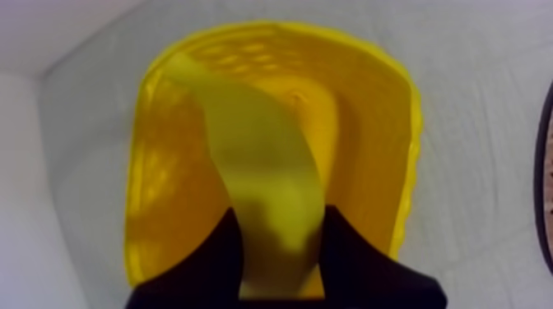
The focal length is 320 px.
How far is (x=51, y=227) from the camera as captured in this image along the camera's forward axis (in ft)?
1.190

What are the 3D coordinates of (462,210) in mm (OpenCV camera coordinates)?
(180, 52, 267)

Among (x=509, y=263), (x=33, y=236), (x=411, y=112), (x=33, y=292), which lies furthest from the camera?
(x=33, y=236)

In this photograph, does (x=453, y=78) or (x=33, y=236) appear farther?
(x=33, y=236)

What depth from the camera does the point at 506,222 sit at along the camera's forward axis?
256mm

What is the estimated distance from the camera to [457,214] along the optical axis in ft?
0.880

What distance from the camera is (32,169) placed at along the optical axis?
36.4cm

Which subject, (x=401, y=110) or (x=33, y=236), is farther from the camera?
(x=33, y=236)

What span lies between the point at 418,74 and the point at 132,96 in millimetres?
308

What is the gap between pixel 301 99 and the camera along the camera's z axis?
11.29 inches

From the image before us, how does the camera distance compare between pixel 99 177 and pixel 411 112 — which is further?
pixel 99 177

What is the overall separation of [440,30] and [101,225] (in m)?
0.439

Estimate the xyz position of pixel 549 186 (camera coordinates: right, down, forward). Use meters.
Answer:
(0.278, 0.030, 0.234)

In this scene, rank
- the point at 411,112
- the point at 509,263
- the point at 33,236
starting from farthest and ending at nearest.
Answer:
the point at 33,236 → the point at 509,263 → the point at 411,112

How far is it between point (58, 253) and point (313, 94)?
1.323 feet

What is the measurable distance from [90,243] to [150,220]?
0.622 ft

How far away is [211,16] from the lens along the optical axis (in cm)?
32.1

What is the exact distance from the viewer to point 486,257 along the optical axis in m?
0.261

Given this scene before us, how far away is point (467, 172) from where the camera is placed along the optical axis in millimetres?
266

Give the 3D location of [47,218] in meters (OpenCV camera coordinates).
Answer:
(-0.327, 0.088, 0.363)

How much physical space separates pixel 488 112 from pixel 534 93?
0.067 m

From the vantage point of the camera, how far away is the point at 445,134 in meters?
0.270

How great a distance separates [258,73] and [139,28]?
0.183m
